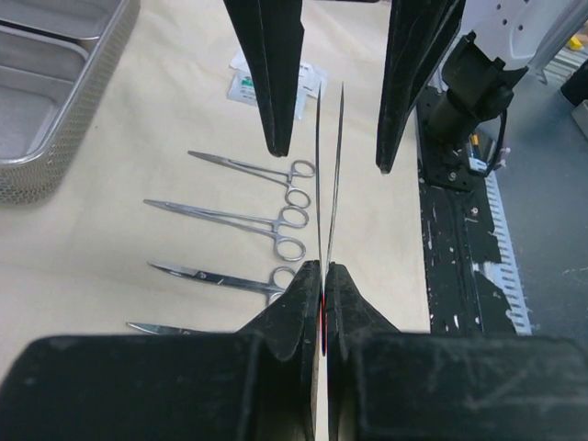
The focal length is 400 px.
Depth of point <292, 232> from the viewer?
Point <292, 232> has a depth from the camera of 0.413m.
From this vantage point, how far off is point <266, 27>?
Point <266, 27> sits 0.145m from the camera.
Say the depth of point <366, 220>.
Along the camera's viewing axis, point <366, 220> is 0.445m out.
